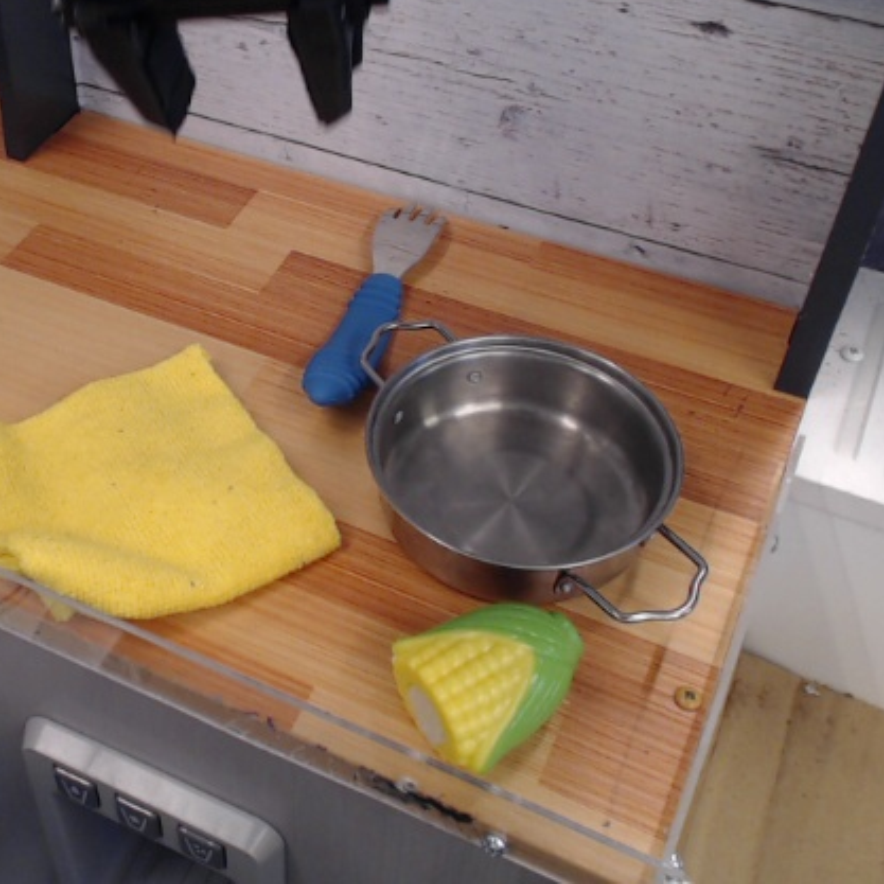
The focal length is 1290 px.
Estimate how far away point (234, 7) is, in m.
0.370
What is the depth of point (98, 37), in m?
0.379
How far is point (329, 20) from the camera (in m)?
0.353
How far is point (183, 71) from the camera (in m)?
0.417
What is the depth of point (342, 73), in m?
0.371
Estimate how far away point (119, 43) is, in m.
0.379
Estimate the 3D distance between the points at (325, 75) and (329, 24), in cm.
2.1
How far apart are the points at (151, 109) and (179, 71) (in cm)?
1.9
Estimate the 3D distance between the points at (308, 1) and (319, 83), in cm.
3.1
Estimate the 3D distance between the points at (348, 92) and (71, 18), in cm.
8.7
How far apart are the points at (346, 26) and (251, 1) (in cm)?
2.8
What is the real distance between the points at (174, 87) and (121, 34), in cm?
3.8
